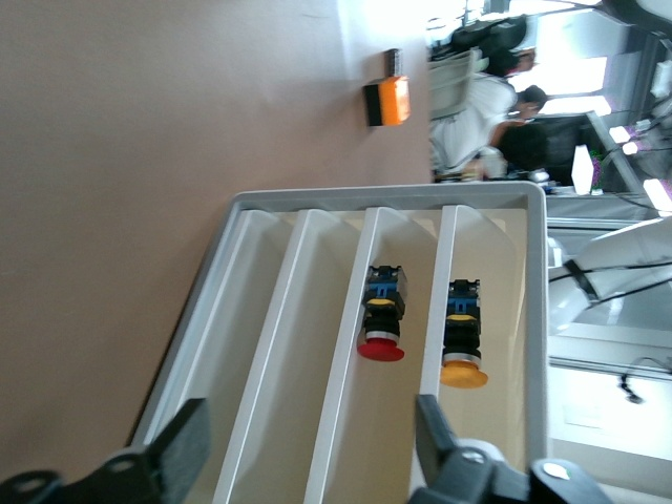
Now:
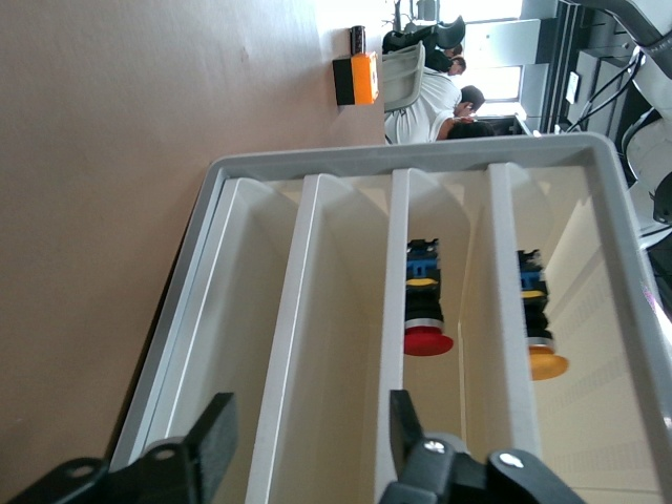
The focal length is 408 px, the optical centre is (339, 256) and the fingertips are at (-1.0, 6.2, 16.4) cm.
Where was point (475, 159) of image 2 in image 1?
[432, 201]
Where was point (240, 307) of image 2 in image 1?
[249, 315]
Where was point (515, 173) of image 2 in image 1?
[466, 214]
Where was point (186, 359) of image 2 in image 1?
[194, 360]
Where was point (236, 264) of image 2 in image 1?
[249, 276]
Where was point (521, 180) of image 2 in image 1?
[472, 218]
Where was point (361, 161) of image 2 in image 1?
[344, 200]
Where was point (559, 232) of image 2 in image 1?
[520, 261]
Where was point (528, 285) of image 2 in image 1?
[464, 309]
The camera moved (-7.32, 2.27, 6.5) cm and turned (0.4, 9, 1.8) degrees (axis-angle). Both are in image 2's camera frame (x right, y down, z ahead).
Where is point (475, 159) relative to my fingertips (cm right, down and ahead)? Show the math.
In image 1: (432, 201)
Lens distortion: small
Corrected for the turn = (432, 201) rotated by (-0.4, -9, -1.8) degrees = (365, 203)
Shift in x = 365 − 475 = -110 px
Pixels from centre = 365 − 339 = 26 px
Depth = (focal length × move right − pixels from centre × move ahead) ÷ shift = (408 × (-7.32) − 26 × 6.5) ÷ (-110) = (-2986.56 − 169) ÷ (-110) = -3155.56 ÷ (-110) = 28.7 cm
Right of the camera = (x − centre x) × depth ÷ focal length = (475 − 339) × 28.7 ÷ 408 = 9.6 cm
Down from the camera = (y − centre y) × depth ÷ focal length = (159 − 256) × 28.7 ÷ 408 = -6.8 cm
From the fingertips = (right, down, depth) − fingertips = (9.6, -6.8, 28.7) − (-1.0, 6.2, 16.4) = (10.6, -13.0, 12.3) cm
Would closing now pinch that exact spot? no
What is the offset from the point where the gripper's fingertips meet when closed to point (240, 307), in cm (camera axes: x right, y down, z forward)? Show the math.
In image 1: (249, 315)
Lens distortion: small
Corrected for the turn = (249, 315) rotated by (-0.4, -9, -1.8) degrees = (181, 325)
Shift in x = 181 − 240 = -59 px
Pixels from centre = 181 − 339 = -158 px
Depth = (focal length × move right − pixels from centre × move ahead) ÷ shift = (408 × (-7.32) − (-158) × 6.5) ÷ (-59) = (-2986.56 − (-1027)) ÷ (-59) = -1959.56 ÷ (-59) = 33.2 cm
Right of the camera = (x − centre x) × depth ÷ focal length = (240 − 339) × 33.2 ÷ 408 = -8.1 cm
Down from the camera = (y − centre y) × depth ÷ focal length = (307 − 256) × 33.2 ÷ 408 = 4.2 cm
From the fingertips = (right, down, depth) − fingertips = (-8.1, 4.2, 33.2) − (-1.0, 6.2, 16.4) = (-7.1, -2.0, 16.8) cm
Would closing now pinch that exact spot? no
